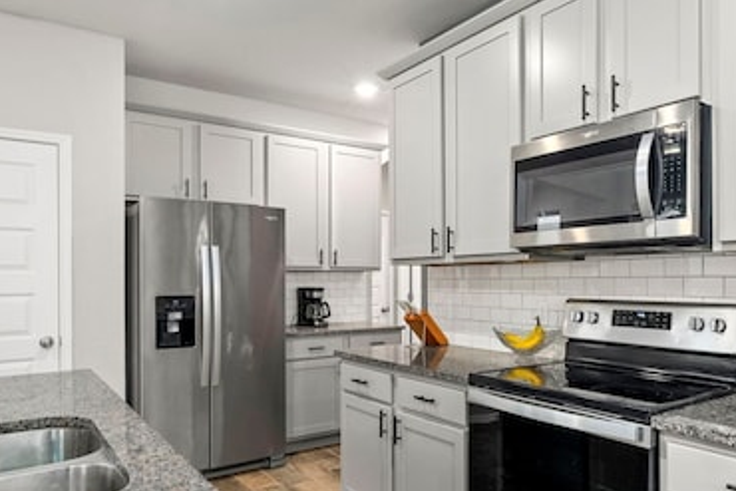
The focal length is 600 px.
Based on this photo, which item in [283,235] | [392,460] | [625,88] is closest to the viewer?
[625,88]

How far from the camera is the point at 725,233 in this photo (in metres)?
1.71

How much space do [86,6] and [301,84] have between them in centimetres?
146

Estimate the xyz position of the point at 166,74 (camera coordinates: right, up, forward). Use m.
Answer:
(-1.34, 1.15, 4.20)

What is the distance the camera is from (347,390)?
302 centimetres

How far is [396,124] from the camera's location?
327 centimetres

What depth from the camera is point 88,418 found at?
1647 mm

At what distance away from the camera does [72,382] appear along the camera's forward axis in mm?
2204

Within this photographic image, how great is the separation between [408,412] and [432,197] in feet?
3.49

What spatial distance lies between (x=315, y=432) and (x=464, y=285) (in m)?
1.81

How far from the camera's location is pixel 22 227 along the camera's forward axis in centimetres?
332

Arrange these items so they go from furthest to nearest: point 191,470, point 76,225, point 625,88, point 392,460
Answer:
1. point 76,225
2. point 392,460
3. point 625,88
4. point 191,470

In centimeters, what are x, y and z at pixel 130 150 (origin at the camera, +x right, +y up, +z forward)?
(-152, 62, 407)

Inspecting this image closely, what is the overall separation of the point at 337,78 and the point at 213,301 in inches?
67.0

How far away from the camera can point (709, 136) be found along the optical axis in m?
1.76

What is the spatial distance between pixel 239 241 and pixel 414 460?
1984 millimetres

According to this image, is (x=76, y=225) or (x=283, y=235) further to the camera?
(x=283, y=235)

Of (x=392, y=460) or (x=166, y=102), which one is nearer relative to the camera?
(x=392, y=460)

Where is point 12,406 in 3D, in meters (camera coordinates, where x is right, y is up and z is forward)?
(-1.03, -0.48, 1.84)

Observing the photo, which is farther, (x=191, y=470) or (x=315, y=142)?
(x=315, y=142)

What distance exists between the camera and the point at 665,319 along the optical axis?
2.04m

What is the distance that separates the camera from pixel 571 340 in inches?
94.0

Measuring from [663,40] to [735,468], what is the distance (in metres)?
1.33
